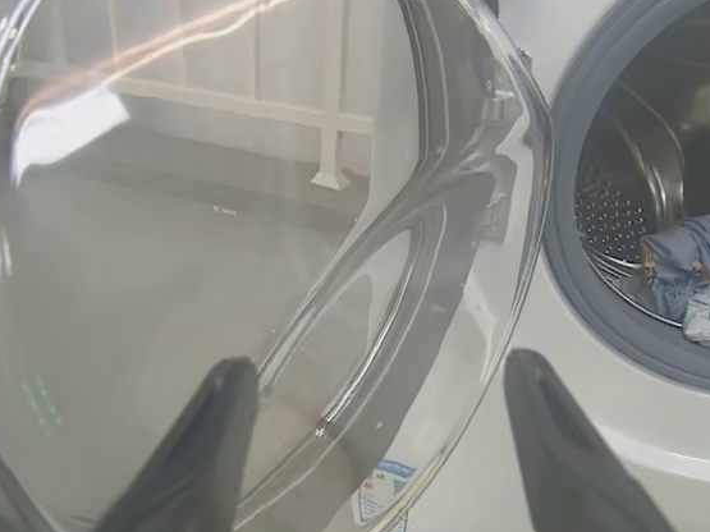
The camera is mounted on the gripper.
> quick q: pixel (14, 294) under 40 cm from the cam?
A) No
B) Yes
B)
> Tell me how far into the scene pixel (549, 505) sits, measured from the camera.
A) 15.9 cm
B) 7.8 cm
B)
> What's the depth to pixel (674, 148)?
A) 287.7 cm
B) 74.4 cm
C) 146.4 cm
D) 565.6 cm
B)
> How far into the scene is pixel (697, 468), counting from the camera?
A) 77.7 cm
B) 50.3 cm
B)
> I want to know how far pixel (14, 294) is from pixel (7, 81).
A) 5.8 cm
B) 2.7 cm
A)
> Would you say pixel (601, 287) lies more than 20 cm from where the camera is?
A) Yes
B) No
A)
